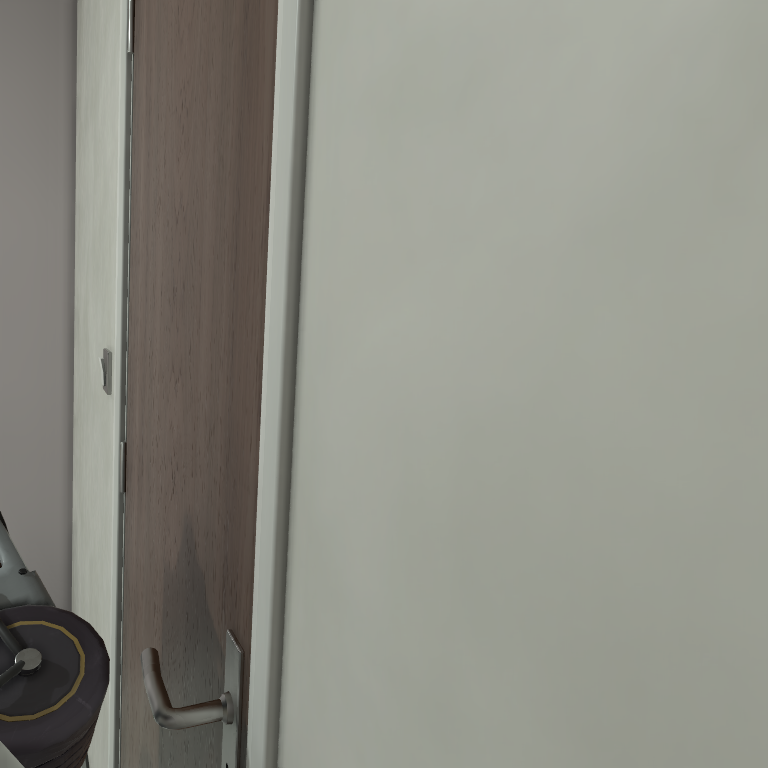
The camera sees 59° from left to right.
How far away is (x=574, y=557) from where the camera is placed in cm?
21.3

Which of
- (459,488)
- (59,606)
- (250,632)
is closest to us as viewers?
(459,488)

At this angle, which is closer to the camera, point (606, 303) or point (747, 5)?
point (747, 5)

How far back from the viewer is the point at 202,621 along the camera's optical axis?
685 millimetres

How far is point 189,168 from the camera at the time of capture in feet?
2.43

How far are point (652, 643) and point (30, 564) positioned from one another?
8.742ft

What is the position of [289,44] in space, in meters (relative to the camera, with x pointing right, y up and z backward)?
(-0.057, 0.206, -0.414)

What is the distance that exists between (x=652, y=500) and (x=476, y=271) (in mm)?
111

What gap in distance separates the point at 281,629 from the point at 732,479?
0.35m

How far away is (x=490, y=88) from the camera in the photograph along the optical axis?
0.825 ft

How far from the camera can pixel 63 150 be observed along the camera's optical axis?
2.30 metres

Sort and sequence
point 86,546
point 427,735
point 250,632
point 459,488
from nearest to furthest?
point 459,488 → point 427,735 → point 250,632 → point 86,546

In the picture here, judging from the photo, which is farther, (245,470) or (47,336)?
(47,336)

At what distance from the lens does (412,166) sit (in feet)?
0.99

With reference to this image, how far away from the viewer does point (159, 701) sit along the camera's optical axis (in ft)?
1.84

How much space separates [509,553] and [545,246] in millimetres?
107

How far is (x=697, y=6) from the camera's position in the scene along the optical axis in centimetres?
17.4

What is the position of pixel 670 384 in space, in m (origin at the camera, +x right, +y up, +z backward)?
(0.076, 0.000, -0.181)

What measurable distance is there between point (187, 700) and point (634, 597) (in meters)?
0.69

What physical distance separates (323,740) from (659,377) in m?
0.31

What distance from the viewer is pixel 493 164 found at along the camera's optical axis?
0.25 m

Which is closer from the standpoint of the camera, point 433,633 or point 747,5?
point 747,5

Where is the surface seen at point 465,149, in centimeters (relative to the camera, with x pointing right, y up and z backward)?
(3.2, 9.1, -26.6)
